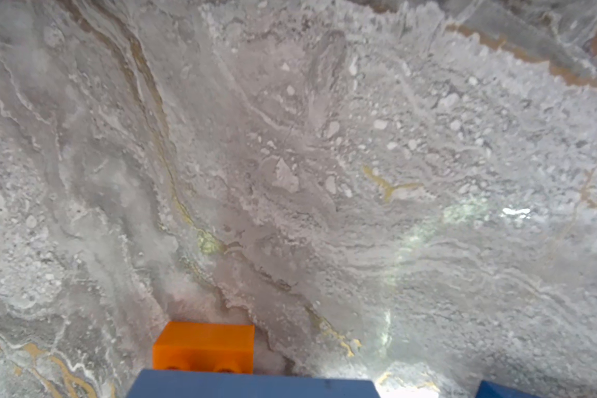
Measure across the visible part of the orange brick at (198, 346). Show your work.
True size ≈ 3.1 cm
Edges: (154, 344), (254, 350)
Size in the image = √((254 − 154)² + (350 − 344)²) = 100 px
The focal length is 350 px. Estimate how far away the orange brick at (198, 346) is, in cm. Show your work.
Distance = focal length × true size / size in the image = 350 × 3.1 / 100 = 10.8 cm
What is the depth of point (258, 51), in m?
0.11
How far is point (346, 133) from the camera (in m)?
0.12
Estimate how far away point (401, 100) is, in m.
0.11
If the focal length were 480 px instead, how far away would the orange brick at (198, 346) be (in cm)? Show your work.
Distance = focal length × true size / size in the image = 480 × 3.1 / 100 = 14.9 cm
